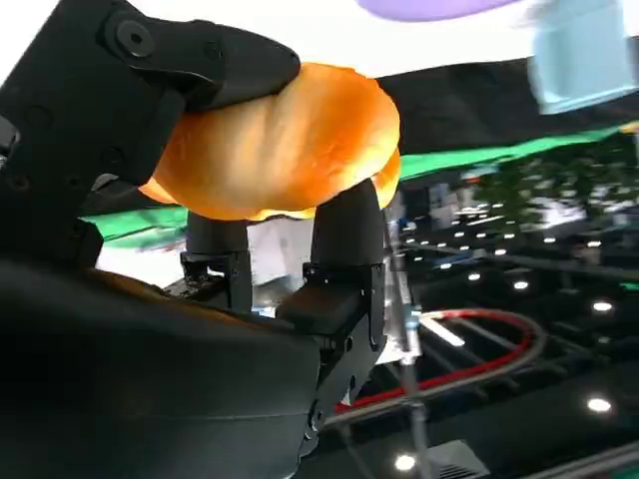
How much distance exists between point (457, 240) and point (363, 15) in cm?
501.1

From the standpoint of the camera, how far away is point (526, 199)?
4.061 metres

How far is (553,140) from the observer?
0.861m

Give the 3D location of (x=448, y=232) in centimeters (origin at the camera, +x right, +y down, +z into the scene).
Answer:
(165.6, -14.7, 500.9)

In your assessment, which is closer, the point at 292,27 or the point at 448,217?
the point at 292,27

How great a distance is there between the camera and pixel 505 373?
12.472ft

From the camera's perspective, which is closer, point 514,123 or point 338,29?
point 338,29

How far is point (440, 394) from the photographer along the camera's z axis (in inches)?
149.07

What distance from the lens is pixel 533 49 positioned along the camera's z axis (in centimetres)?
36.1

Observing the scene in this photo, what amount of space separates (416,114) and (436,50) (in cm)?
40.0

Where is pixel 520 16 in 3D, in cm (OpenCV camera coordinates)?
(19.0, -21.5, 36.5)

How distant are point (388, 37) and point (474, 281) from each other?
5.320 meters

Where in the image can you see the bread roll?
[280, 145]

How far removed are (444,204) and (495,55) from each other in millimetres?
4691

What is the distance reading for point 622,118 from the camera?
2.692ft

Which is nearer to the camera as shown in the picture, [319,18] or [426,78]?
[319,18]

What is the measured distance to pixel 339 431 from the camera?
3301 millimetres

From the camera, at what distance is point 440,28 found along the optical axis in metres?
0.358
